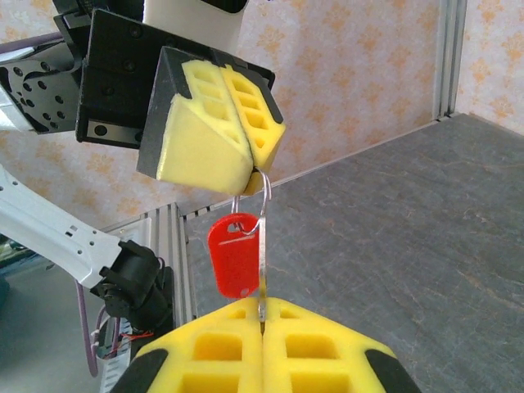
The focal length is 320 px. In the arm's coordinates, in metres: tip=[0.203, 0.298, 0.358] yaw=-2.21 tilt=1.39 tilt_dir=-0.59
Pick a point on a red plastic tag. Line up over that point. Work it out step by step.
Red plastic tag: at (237, 255)
Where the gripper would land: below the picture
Offset right in the picture ≈ -0.009 m
Offset up in the picture ≈ 0.021 m
Picture right, in the arm's axes = (cos(yaw), sin(yaw)) = (cos(-2.21), sin(-2.21)) = (-0.597, -0.803)
Picture up, in the arm's axes = (-sin(yaw), cos(yaw)) = (0.803, -0.597)
Move = offset right × picture right + offset up × picture up = -0.009 × (-0.597, -0.803) + 0.021 × (0.803, -0.597) = (0.022, -0.005) m
Target = tip + move = (0.203, 0.298) + (0.022, -0.005) = (0.225, 0.293) m
Distance to move = √(0.022² + (-0.005)²) = 0.023 m
Lined up to begin with (within 0.02 m)? 0.023 ≥ 0.02, so no
